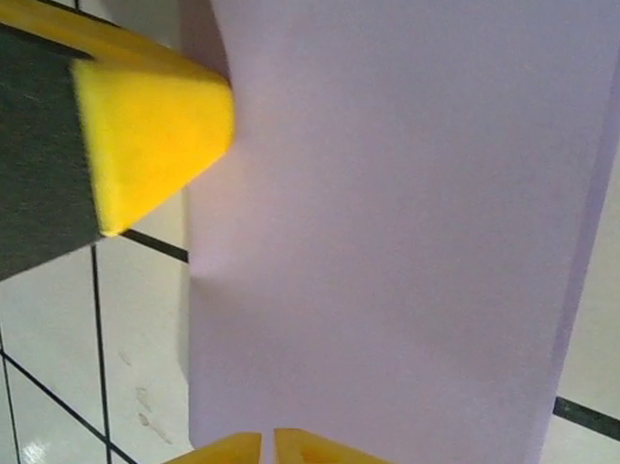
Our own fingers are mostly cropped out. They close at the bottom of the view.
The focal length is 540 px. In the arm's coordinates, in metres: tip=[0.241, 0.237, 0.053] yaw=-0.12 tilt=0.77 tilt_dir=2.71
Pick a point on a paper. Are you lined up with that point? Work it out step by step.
Paper: pixel (407, 199)
Where the gripper would land if lowered vertically: (391, 373)
Gap right in the image: about 0.003 m
Gap up in the image: about 0.040 m
Image right, in the arm's axes = (cos(yaw), sin(yaw)) = (cos(-0.12), sin(-0.12)) = (0.993, -0.120)
Image up, in the arm's axes = (-sin(yaw), cos(yaw)) = (0.120, 0.993)
Move = gap right * image right + gap up * image up = 0.003 * (0.993, -0.120) + 0.040 * (0.120, 0.993) = (0.008, 0.039) m
New position = tip + move = (0.241, 0.237) + (0.008, 0.039) = (0.249, 0.276) m
Length of the move = sqrt(0.008^2 + 0.039^2) = 0.040 m
Lined up (within 0.02 m)? 0.040 >= 0.02, so no
